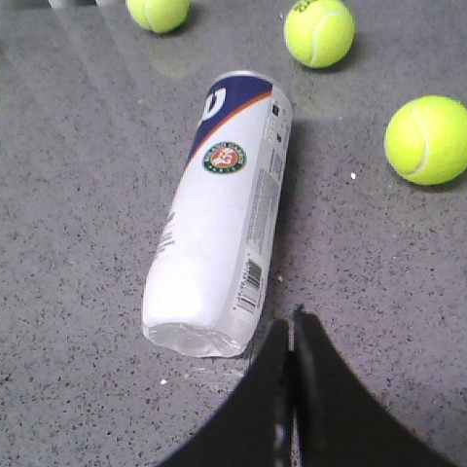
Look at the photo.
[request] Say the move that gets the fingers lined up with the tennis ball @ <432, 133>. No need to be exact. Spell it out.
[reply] Ninety-nine millimetres to the right, then thirteen millimetres up
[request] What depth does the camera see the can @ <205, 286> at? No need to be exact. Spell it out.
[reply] Two hundred sixty millimetres
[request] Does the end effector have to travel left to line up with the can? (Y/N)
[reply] Y
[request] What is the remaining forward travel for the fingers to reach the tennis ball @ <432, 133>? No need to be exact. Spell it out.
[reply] Two hundred twenty-nine millimetres
